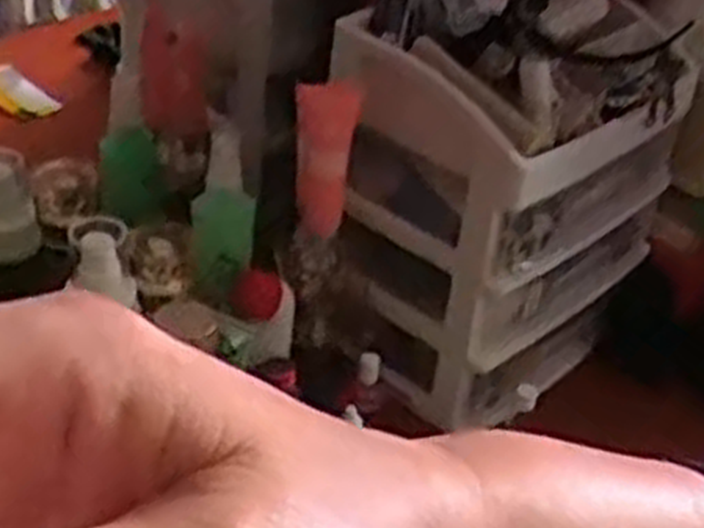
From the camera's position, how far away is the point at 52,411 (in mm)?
162

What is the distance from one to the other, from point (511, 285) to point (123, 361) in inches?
24.46

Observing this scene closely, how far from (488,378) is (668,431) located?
195 mm

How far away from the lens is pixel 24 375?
161 mm

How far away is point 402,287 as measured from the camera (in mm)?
823

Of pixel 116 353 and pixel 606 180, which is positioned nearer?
pixel 116 353

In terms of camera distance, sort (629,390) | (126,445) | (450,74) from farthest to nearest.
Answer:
(629,390) → (450,74) → (126,445)

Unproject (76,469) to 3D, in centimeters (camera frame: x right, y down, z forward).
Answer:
(-4.0, 3.0, 16.5)

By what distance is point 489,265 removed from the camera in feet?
2.50

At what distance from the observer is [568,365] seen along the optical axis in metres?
0.90

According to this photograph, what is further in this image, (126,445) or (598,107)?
(598,107)

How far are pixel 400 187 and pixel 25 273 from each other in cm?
26.2

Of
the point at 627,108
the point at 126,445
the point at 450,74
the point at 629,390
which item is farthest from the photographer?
the point at 629,390

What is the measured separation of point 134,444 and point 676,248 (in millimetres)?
852

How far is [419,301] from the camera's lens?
0.82 m

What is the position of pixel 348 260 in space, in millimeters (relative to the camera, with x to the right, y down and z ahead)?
(-2, -2, 838)

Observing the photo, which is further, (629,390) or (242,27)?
(629,390)

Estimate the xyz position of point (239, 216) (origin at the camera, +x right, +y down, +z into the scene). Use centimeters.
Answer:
(-7.3, -3.0, 74.2)

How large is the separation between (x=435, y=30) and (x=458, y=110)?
3.09 inches

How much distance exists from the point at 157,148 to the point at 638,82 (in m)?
0.36

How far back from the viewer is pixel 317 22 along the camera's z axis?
803 millimetres

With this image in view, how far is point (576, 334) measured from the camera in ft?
2.90

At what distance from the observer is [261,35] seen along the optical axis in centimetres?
82.9
